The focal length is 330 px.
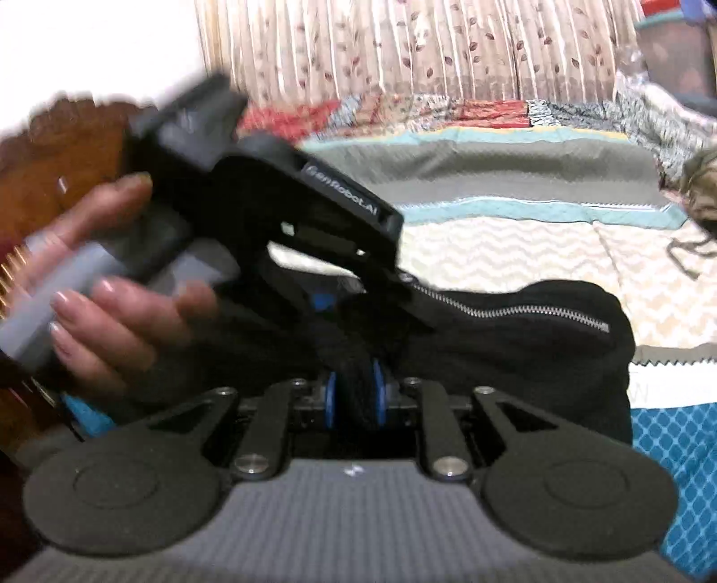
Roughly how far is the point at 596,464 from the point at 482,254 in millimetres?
408

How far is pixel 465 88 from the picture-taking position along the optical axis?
1080 millimetres

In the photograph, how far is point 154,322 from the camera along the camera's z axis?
0.116 m

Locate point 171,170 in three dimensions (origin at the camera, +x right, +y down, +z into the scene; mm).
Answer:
(-78, -51, 120)

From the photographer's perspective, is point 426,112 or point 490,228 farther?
point 426,112

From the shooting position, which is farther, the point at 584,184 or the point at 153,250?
the point at 584,184

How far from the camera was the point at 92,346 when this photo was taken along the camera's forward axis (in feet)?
0.332

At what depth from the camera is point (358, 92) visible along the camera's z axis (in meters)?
1.208

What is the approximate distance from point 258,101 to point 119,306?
5.299ft

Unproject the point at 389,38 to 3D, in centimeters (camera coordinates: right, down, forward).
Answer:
(13.0, -98.9, 104.2)

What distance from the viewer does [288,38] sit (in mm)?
1169

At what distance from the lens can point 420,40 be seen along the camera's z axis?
3.334ft

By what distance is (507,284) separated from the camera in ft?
1.173

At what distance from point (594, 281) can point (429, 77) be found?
113.1cm

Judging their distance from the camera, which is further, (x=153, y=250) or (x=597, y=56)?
(x=597, y=56)

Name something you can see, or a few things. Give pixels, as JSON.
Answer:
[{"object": "zipper", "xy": [515, 309]}, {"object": "black pants", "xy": [515, 340]}]

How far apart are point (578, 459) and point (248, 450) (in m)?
0.068

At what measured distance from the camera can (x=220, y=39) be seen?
1252mm
